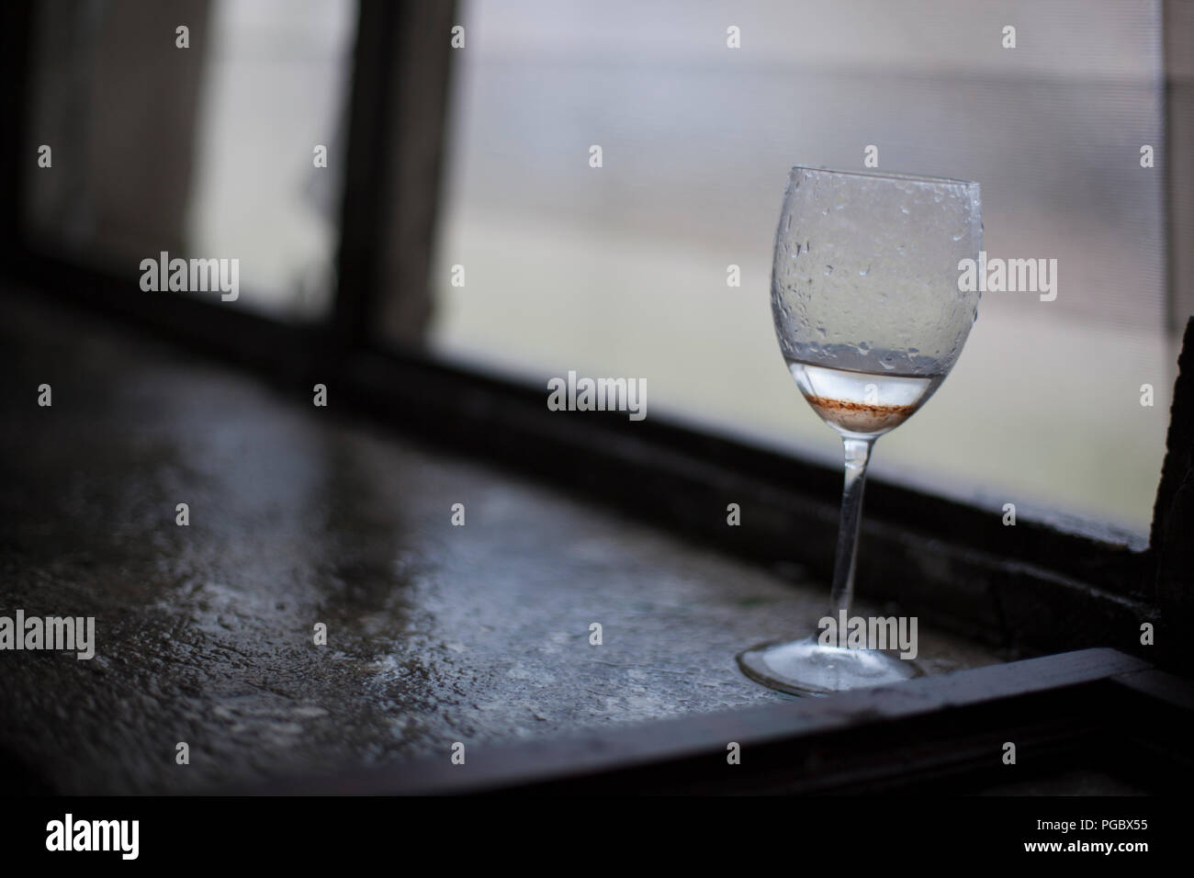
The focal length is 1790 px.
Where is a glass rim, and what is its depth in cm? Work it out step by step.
Pixel: (884, 174)
Edge pixels: (791, 170), (979, 184)
Span in the image = √((979 − 791)² + (184 − 170)²) = 189 px
Physical span ≈ 6.3 cm
Distance = focal length × physical span ÷ span in the image = 1790 × 6.3 ÷ 189 = 59.7 cm
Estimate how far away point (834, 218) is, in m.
0.599
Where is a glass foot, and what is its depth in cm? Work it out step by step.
Pixel: (822, 667)
Edge pixels: (738, 664), (922, 671)
Span in the image = √((922 − 738)² + (671 − 664)²) = 184 px
Physical span ≈ 6.7 cm
Distance = focal length × physical span ÷ span in the image = 1790 × 6.7 ÷ 184 = 65.2 cm
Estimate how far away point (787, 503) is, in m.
0.824
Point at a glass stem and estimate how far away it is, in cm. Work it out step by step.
Pixel: (849, 523)
Edge pixels: (837, 616), (859, 440)
Span in the image = √((859 − 837)² + (616 − 440)²) = 177 px
Physical span ≈ 6.4 cm
Distance = focal length × physical span ÷ span in the image = 1790 × 6.4 ÷ 177 = 64.7 cm
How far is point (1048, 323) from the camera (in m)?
0.778
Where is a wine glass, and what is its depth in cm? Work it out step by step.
Pixel: (863, 353)
Edge pixels: (820, 693), (884, 174)
Span in the image = √((884 − 820)² + (693 − 174)²) = 523 px
Physical span ≈ 17.6 cm
Distance = focal length × physical span ÷ span in the image = 1790 × 17.6 ÷ 523 = 60.2 cm
